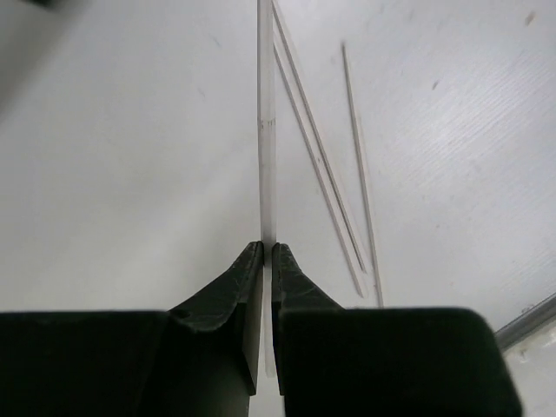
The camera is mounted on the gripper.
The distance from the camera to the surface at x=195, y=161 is 25.3 centimetres.
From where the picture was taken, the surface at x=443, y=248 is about 27.9 centimetres away.
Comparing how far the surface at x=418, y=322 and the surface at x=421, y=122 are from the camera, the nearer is the surface at x=418, y=322.
